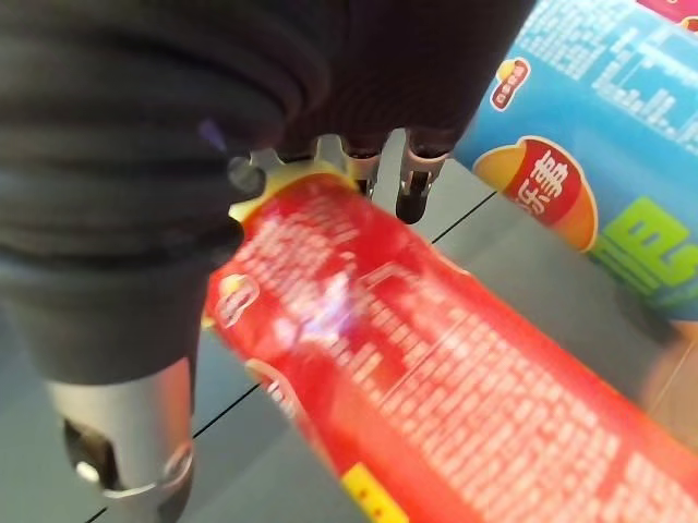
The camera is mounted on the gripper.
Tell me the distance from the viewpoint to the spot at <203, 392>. about 9.8 inches
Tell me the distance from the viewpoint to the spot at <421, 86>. about 2.8 inches
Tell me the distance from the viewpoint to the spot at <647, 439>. about 3.4 inches
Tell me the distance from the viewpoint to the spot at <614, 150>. about 4.7 inches
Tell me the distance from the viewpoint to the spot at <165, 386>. about 2.5 inches
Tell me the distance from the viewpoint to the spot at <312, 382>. about 3.6 inches
